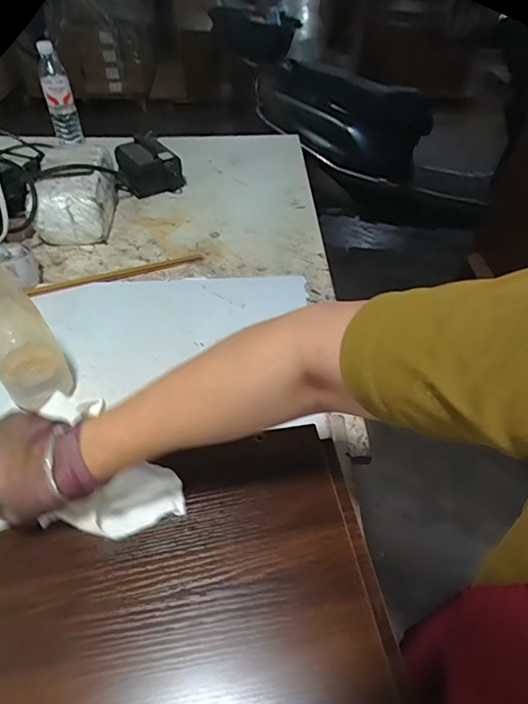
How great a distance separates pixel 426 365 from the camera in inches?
8.83

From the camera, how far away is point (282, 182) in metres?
1.09

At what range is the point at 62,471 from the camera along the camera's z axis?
343mm

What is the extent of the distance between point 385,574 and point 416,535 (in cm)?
15.4

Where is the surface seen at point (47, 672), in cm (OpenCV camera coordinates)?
(-15.5, 22.8, 32.2)

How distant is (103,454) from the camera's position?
0.34 metres

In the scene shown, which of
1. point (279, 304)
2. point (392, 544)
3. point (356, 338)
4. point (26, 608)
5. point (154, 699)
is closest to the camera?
point (356, 338)

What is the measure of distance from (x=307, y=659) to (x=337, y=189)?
2.31 meters

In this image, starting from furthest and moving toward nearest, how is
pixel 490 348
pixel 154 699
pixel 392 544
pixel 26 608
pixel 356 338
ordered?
pixel 392 544 → pixel 26 608 → pixel 154 699 → pixel 356 338 → pixel 490 348

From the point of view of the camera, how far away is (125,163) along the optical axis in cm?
105.5

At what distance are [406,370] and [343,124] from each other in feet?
7.27

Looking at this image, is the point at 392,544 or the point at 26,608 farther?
the point at 392,544

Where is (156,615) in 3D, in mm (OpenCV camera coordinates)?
(-85, 206, 353)

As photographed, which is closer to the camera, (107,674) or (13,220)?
(107,674)

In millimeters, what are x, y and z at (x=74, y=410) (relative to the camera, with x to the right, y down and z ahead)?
(-176, 54, 423)

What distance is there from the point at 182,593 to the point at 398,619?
4.021 ft

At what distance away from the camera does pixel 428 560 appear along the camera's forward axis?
136.2 centimetres

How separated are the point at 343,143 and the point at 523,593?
2.31 m

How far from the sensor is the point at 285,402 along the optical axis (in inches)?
12.32

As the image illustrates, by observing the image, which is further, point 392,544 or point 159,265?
point 392,544

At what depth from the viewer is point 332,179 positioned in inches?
90.34

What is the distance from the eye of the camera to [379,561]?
1.39 meters

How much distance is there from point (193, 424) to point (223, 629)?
0.16 meters
